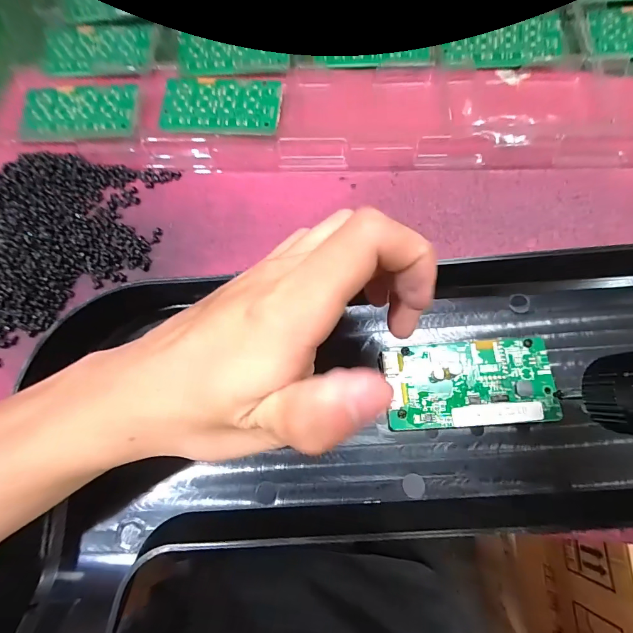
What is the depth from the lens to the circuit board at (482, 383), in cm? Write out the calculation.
Opposite edges: (392, 390), (553, 377)
Actual span across the line of sight ≈ 9.3 cm
Span in the image = sqrt((553 - 392)^2 + (390 - 377)^2) = 162 px
Focal length ≈ 370 px
Depth = focal length * actual span / span in the image = 370 * 9.3 / 162 = 21.2 cm
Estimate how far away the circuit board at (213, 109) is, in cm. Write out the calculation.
Opposite edges: (161, 105), (280, 108)
Actual span across the line of sight ≈ 9.3 cm
Span in the image = sqrt((280 - 161)^2 + (108 - 105)^2) = 119 px
Depth = focal length * actual span / span in the image = 370 * 9.3 / 119 = 28.9 cm
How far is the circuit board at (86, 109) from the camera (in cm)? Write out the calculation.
Opposite edges: (21, 115), (136, 111)
Actual span across the line of sight ≈ 9.0 cm
Span in the image = sqrt((136 - 21)^2 + (115 - 111)^2) = 115 px
Depth = focal length * actual span / span in the image = 370 * 9.0 / 115 = 29.0 cm
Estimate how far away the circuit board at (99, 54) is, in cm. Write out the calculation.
Opposite edges: (44, 51), (154, 49)
Actual span across the line of sight ≈ 9.4 cm
Span in the image = sqrt((154 - 44)^2 + (51 - 49)^2) = 110 px
Depth = focal length * actual span / span in the image = 370 * 9.4 / 110 = 31.6 cm
